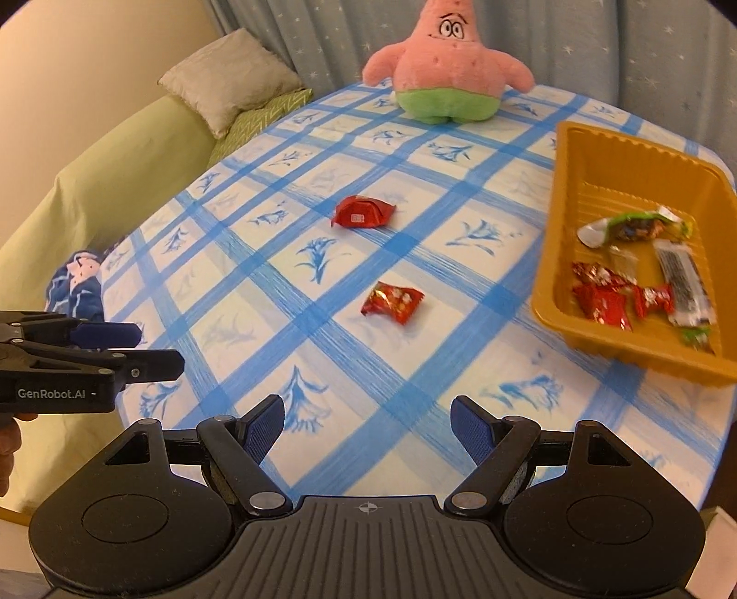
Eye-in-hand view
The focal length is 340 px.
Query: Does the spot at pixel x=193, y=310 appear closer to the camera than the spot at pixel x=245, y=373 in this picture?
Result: no
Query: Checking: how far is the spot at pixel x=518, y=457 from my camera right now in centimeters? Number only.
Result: 7.1
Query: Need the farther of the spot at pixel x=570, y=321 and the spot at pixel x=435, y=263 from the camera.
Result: spot at pixel x=435, y=263
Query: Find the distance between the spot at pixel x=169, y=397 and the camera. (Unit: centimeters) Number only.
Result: 28.8
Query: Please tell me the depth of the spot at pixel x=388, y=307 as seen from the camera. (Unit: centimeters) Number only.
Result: 26.9
